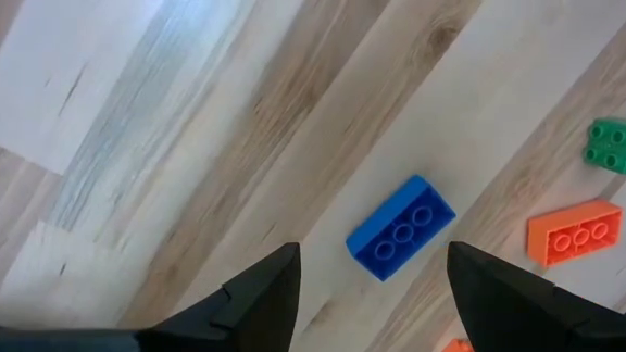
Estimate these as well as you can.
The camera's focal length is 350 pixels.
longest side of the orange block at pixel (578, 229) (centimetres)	7.0
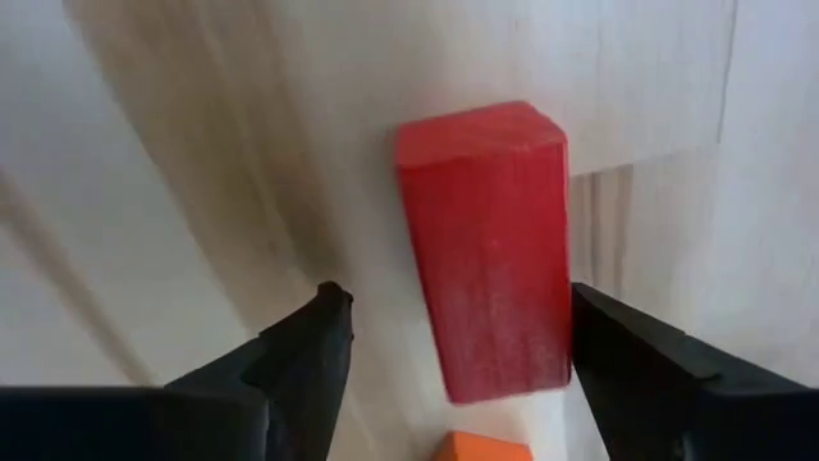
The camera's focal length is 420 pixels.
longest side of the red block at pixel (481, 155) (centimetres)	6.4
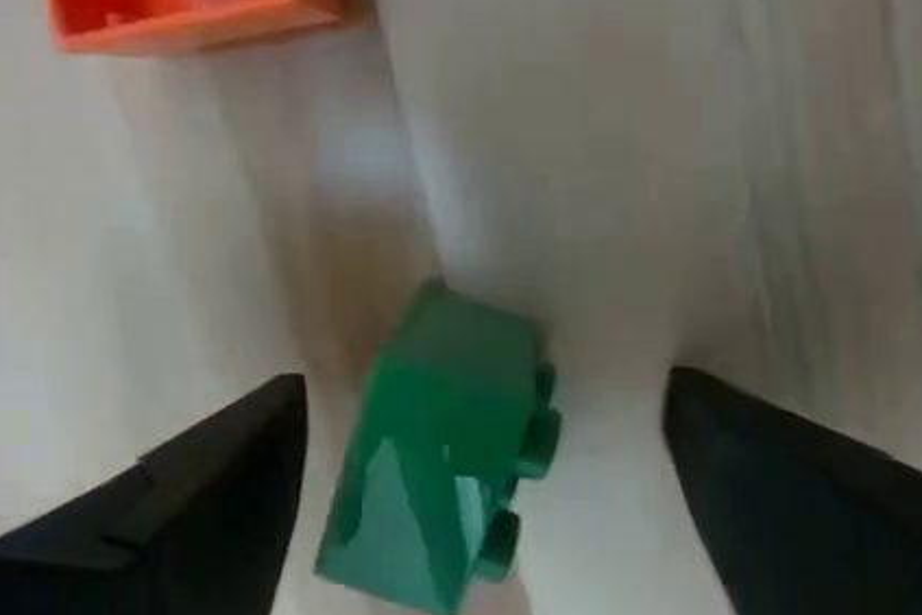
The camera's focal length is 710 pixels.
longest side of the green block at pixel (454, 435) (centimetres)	4.1
